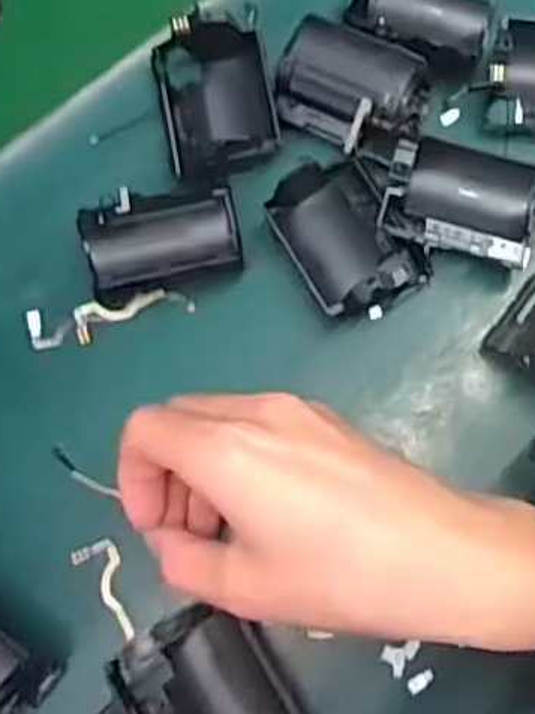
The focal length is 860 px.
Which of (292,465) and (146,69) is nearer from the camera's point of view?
(292,465)

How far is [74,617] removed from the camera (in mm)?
391

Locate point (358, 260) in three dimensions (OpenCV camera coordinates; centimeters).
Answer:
(4.3, -4.6, 39.9)

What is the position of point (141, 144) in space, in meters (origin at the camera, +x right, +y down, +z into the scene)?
(-0.060, -0.105, 0.426)

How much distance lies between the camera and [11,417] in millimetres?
412

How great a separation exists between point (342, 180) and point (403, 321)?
7.4cm

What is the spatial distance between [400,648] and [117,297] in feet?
0.660

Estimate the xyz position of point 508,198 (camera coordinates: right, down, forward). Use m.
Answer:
(0.124, -0.081, 0.423)

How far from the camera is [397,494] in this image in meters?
0.295

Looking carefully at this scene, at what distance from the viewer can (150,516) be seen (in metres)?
0.356

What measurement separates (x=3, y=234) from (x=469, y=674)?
283mm

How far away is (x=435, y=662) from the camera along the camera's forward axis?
0.373m

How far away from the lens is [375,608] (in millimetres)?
295

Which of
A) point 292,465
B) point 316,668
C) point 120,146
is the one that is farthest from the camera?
point 120,146

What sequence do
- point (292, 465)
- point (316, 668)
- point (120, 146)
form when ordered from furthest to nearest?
point (120, 146), point (316, 668), point (292, 465)

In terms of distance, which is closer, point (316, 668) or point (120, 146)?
point (316, 668)

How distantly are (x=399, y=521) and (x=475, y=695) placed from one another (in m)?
0.122

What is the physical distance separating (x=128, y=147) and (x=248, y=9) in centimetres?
9.4

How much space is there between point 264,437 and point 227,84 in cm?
19.5

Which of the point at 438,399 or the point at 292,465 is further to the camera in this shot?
the point at 438,399

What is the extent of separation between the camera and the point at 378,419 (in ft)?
1.302

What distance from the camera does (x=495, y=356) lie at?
39.7 centimetres

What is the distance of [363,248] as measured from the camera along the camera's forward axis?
0.401 meters
